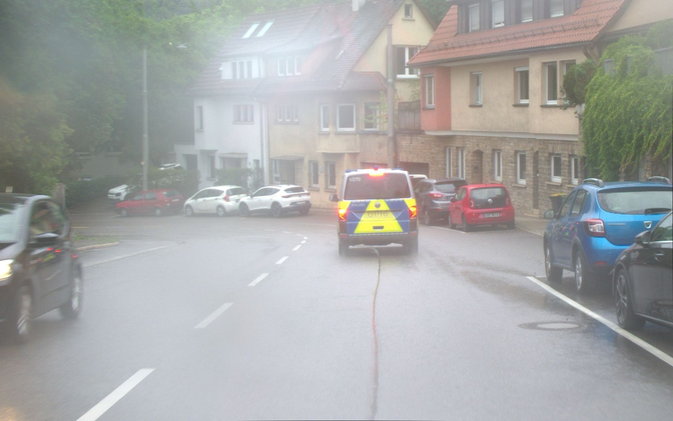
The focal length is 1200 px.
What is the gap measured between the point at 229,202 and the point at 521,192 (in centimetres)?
2046

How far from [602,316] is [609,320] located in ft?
1.20

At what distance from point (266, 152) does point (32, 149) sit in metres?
37.2

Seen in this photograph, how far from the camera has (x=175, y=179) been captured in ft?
224

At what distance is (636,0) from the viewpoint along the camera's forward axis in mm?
36322

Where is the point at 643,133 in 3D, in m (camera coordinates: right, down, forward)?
(7.01, -1.64, 27.20)

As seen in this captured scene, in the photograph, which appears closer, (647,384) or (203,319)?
(647,384)

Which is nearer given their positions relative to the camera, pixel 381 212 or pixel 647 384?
pixel 647 384

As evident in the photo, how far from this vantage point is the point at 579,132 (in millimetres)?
38238

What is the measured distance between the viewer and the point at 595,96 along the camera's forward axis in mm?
33798

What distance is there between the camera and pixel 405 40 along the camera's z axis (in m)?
59.3

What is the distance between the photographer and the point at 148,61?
76.5 meters

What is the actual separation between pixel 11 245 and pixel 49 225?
2642 mm

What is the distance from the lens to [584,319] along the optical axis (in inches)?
545

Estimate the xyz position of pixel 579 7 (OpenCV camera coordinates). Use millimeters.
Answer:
(8116, -6522, 39754)

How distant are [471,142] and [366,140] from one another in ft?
31.5

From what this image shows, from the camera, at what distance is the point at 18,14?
20.1 meters

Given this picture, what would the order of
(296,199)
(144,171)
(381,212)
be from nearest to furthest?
(381,212)
(296,199)
(144,171)

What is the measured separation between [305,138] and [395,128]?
22.3ft

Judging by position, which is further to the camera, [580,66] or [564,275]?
[580,66]

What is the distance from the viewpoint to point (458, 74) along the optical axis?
49894mm

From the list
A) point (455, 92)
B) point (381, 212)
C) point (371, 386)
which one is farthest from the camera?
point (455, 92)

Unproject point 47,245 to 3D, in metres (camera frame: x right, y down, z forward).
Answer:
(-2.94, 0.40, 12.33)
